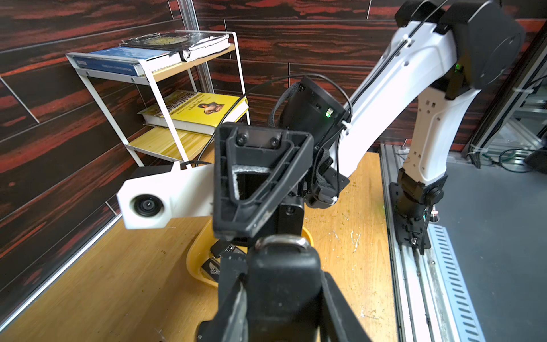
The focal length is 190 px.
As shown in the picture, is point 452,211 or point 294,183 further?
point 452,211

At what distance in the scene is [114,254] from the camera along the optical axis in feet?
1.504

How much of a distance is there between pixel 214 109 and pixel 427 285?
64.1cm

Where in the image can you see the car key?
[284, 266]

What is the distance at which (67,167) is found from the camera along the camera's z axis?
16.69 inches

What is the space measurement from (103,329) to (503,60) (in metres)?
0.741

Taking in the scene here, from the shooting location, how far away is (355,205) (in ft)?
1.791

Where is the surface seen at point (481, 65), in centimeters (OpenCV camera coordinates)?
(24.5, -12.3, 23.3)

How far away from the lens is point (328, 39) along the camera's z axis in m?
0.576

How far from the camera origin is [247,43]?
2.123ft

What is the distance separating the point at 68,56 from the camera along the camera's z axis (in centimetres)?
37.9

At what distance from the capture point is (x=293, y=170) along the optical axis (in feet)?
0.362

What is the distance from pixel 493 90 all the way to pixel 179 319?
3.156 ft

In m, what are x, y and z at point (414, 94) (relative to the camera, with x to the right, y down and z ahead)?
(0.170, -0.094, 0.242)

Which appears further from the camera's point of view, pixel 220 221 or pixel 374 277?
pixel 374 277

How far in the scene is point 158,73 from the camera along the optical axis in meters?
0.341

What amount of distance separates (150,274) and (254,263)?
18.67 inches

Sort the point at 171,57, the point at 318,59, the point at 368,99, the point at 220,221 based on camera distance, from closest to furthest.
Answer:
1. the point at 220,221
2. the point at 368,99
3. the point at 171,57
4. the point at 318,59
